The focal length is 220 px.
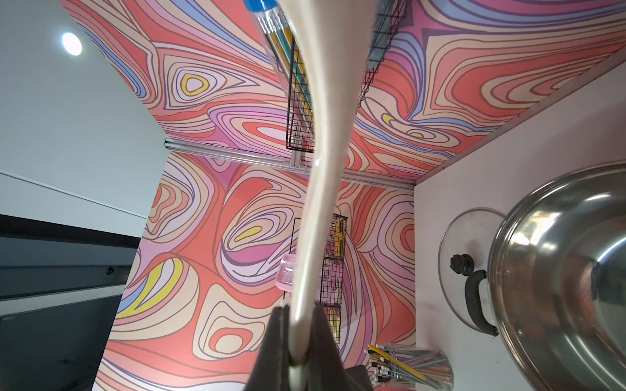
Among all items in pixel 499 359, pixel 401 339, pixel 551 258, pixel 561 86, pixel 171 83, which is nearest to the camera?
pixel 551 258

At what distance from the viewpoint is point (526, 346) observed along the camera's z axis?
11.55 inches

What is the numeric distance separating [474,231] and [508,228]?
0.700ft

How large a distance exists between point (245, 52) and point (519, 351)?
62.8 cm

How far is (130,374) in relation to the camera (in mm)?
606

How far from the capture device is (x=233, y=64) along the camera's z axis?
47.1cm

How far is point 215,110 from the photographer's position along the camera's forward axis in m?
0.627

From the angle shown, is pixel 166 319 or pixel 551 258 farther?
pixel 166 319

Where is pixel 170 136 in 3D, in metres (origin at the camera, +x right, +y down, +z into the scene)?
(-0.491, -0.204, 0.820)

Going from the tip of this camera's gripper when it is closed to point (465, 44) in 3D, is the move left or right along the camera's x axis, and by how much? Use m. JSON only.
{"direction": "right", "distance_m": 0.274}

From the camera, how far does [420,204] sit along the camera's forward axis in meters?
0.759

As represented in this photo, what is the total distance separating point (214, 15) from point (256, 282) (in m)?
0.646

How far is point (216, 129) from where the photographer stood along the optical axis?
2.318ft

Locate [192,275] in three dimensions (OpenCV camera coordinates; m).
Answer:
(-0.346, 0.237, 0.691)

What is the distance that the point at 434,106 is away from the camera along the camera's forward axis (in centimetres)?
50.0

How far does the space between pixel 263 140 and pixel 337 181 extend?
0.693 metres

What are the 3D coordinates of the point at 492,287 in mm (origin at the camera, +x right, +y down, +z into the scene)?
(293, 133, 336)

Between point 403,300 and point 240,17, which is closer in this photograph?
point 240,17

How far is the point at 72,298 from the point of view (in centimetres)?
176.9

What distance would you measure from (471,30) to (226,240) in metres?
0.755

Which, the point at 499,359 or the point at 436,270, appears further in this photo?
the point at 436,270

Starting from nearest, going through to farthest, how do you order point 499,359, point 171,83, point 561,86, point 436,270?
1. point 561,86
2. point 499,359
3. point 171,83
4. point 436,270

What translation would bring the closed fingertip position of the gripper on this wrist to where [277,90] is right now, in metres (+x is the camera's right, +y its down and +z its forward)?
(-0.057, -0.280, 0.419)

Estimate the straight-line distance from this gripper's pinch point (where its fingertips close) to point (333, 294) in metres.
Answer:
0.562

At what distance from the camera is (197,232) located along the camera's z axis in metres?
0.727

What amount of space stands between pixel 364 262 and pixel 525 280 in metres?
0.473

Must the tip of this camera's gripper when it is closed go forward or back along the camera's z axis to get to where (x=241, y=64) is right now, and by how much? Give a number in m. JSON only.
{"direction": "forward", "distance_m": 0.369}
